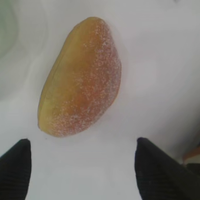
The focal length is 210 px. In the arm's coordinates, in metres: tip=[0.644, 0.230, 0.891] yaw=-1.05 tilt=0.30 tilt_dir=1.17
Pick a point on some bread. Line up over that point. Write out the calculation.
Bread: at (83, 78)
Spot straight below the gripper: (96, 123)
Offset right in the picture ≈ -0.010 m
Offset up in the picture ≈ 0.039 m
Picture right, in the arm's axes = (cos(yaw), sin(yaw)) = (cos(-1.05), sin(-1.05)) = (0.498, -0.867)
Picture up, in the arm's axes = (-sin(yaw), cos(yaw)) = (0.867, 0.498)
Move = offset right × picture right + offset up × picture up = -0.010 × (0.498, -0.867) + 0.039 × (0.867, 0.498) = (0.029, 0.028) m
Goal = tip + move = (0.644, 0.230) + (0.029, 0.028) = (0.673, 0.258) m
Length of the move = √(0.029² + 0.028²) = 0.040 m
Already lined up (within 0.02 m)? 0.040 ≥ 0.02, so no
